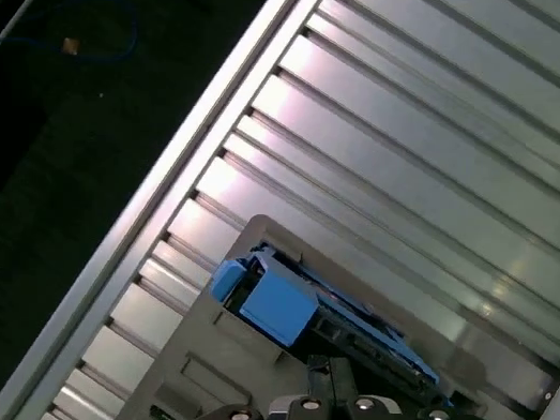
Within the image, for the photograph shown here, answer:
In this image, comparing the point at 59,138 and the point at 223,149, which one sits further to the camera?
the point at 59,138

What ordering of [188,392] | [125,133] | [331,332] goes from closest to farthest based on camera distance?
[331,332] → [188,392] → [125,133]

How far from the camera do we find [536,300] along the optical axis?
0.324 metres

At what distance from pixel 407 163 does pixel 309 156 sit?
7.8 cm

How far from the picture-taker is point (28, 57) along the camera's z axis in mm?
1179

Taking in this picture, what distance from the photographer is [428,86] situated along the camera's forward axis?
0.331 meters

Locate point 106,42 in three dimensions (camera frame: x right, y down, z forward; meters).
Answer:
(-0.475, -0.461, 1.169)

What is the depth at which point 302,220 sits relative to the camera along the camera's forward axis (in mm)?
334

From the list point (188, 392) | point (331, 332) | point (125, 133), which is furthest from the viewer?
point (125, 133)

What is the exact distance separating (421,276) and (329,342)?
0.176m

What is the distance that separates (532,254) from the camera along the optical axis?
1.064 feet

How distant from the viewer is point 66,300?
1.119ft

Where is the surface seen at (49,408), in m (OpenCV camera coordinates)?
(-0.179, 0.154, 0.341)

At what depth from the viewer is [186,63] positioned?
1146 mm

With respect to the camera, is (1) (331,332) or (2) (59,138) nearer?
(1) (331,332)

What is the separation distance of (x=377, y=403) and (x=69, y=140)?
48.23 inches

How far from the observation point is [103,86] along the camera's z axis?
3.810ft

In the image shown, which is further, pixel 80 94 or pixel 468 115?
pixel 80 94

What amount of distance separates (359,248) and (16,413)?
0.298m

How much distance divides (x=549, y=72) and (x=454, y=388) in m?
0.257

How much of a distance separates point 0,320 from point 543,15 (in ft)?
4.382

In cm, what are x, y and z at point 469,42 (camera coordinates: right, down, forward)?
(15.4, -13.6, 33.0)

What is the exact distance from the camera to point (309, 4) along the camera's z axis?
33.8cm
